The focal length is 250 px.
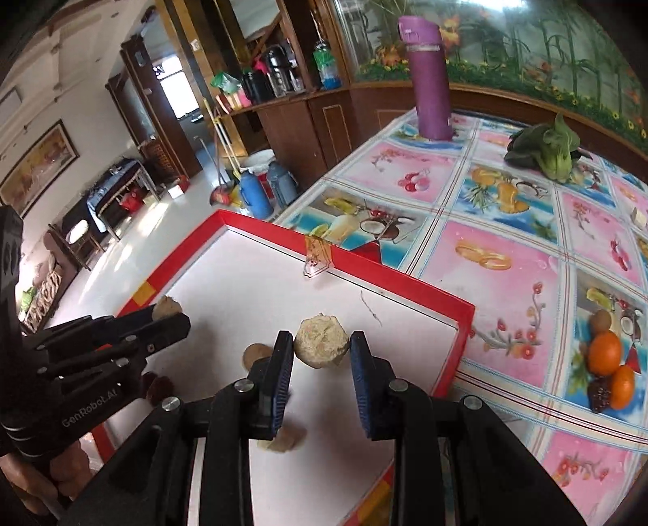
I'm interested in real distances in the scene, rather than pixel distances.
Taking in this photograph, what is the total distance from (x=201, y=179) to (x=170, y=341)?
327.6cm

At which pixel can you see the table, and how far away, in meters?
[506,251], 0.178 meters

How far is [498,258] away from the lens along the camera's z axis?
177 mm

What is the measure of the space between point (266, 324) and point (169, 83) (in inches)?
213.64

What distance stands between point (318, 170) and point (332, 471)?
1554 millimetres

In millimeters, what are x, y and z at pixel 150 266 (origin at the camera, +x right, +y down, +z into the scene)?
(-1486, -62, 1801)

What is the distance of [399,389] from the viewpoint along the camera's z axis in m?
0.075

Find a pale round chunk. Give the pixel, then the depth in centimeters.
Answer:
[321,342], 11.5 centimeters

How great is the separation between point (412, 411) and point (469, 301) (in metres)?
0.130

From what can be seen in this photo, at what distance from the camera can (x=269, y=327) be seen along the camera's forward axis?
0.181 m

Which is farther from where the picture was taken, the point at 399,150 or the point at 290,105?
the point at 290,105

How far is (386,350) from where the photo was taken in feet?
0.503

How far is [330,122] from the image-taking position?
1.214 metres

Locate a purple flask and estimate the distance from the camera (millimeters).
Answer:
(429, 81), 275 millimeters

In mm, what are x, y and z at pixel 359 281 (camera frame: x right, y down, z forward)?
(29, 6, 190)

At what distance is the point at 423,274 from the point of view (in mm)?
190

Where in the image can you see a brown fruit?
[599, 321]

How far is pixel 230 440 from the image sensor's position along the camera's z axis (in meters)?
0.053

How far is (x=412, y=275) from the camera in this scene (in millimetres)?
192

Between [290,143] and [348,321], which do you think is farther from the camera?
[290,143]

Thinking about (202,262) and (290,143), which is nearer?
(202,262)
